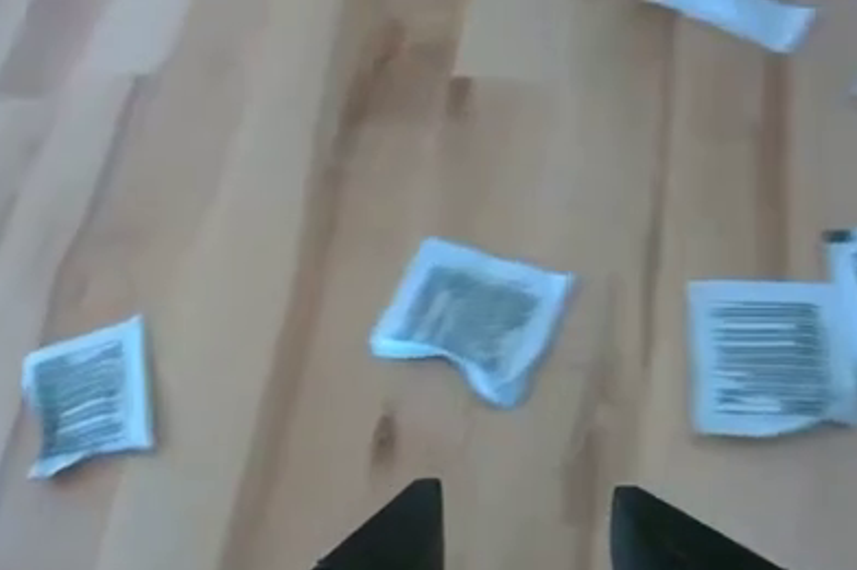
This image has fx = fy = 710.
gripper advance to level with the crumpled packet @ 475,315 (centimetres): 14.6
